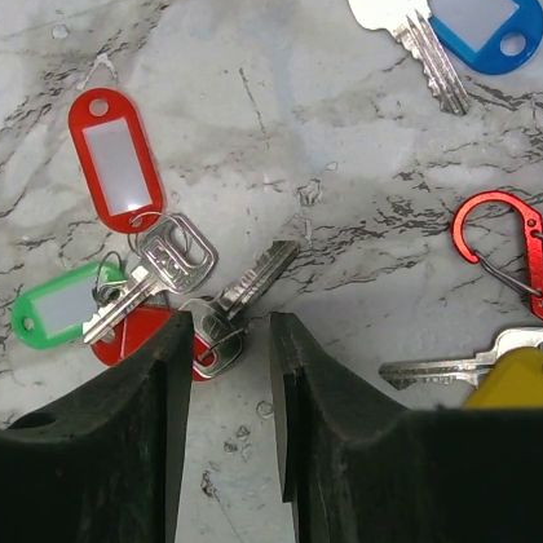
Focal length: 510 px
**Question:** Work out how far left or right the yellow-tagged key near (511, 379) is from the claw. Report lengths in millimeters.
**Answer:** right by 81 millimeters

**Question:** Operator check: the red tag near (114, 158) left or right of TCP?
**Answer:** left

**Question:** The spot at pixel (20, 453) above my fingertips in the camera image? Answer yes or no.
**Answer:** no

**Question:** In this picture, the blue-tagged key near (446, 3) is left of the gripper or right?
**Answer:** right

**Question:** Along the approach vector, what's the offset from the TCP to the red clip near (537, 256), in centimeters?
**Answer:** approximately 0.7 centimeters

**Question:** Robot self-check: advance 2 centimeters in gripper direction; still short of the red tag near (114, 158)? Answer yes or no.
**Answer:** yes

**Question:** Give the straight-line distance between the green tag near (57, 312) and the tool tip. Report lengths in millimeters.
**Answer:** approximately 70 millimeters

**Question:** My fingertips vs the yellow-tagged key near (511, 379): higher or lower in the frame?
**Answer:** higher

